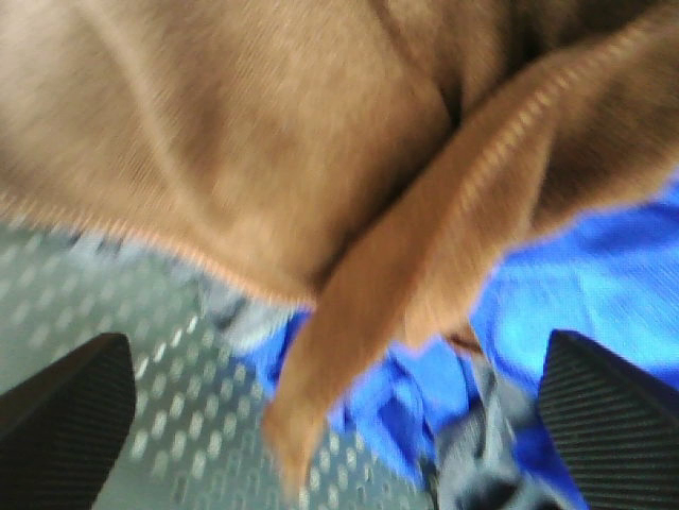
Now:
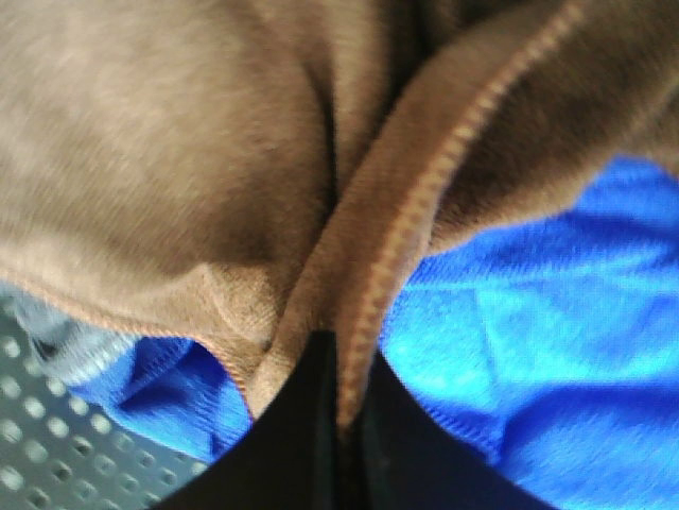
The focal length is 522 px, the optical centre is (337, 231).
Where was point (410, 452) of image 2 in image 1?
on the gripper
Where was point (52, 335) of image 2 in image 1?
[224, 315]
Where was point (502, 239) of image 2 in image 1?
[600, 233]
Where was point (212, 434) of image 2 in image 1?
[343, 407]
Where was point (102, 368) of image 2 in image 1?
[261, 342]
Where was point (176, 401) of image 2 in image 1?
hidden
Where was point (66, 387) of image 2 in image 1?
[230, 360]
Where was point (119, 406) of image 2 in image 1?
[270, 378]
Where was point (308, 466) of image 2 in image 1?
on the gripper
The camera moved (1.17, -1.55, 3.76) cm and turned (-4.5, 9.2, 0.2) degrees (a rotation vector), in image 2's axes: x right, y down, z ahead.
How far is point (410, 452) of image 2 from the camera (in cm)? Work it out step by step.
Same point in image 1: it moves with the camera, so can't triangulate
Depth: about 7.2 cm
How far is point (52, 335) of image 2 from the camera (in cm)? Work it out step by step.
Same point in image 1: (224, 315)
Lens distortion: small
With the camera's turn undone = (224, 315) rotated by (4.5, -9.2, -0.2) degrees = (134, 277)
Disparity in x = 134 - 52 = 82 px
Pixels from centre = 134 - 337 = -203 px
Depth = (focal length * move right - pixels from centre * move ahead) / disparity = (522 * 1.17 - (-203) * 3.76) / 82 = (610.74 - (-763.28)) / 82 = 1374.02 / 82 = 16.8 cm
